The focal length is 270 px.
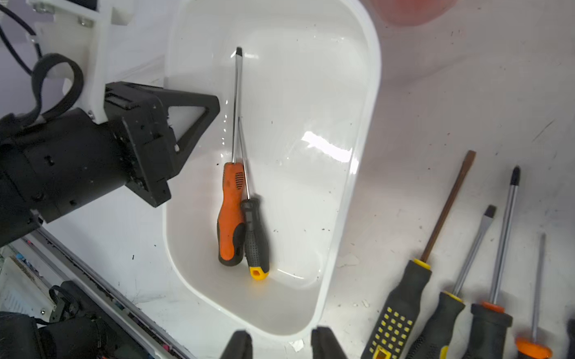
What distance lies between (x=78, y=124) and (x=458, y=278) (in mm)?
300

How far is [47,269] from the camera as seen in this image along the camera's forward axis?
447 millimetres

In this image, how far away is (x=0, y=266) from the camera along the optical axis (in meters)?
0.508

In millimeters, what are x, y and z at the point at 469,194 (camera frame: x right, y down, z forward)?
(152, 12, 234)

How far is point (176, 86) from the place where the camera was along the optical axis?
9.38 inches

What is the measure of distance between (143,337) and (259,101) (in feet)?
1.051

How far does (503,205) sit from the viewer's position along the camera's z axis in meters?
0.224

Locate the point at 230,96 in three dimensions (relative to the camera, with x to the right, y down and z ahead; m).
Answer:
(-0.058, -0.078, 0.278)

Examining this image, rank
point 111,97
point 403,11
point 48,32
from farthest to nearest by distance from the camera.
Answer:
1. point 403,11
2. point 111,97
3. point 48,32

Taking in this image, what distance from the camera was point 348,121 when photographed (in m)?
0.236

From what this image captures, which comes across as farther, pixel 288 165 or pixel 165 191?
pixel 288 165

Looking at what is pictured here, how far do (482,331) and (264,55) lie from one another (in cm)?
27.1

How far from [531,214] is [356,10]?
19.7 cm

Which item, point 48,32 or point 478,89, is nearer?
point 48,32

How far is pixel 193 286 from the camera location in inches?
10.04

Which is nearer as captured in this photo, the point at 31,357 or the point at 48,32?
the point at 48,32

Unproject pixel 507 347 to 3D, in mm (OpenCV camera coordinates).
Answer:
(166, 119, 208)

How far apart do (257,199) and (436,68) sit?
205 mm

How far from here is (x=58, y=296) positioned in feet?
1.313

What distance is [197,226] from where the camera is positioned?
0.924 ft

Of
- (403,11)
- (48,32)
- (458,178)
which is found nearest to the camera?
(48,32)

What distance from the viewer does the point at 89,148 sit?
17.6 cm

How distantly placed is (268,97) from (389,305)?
0.201 m
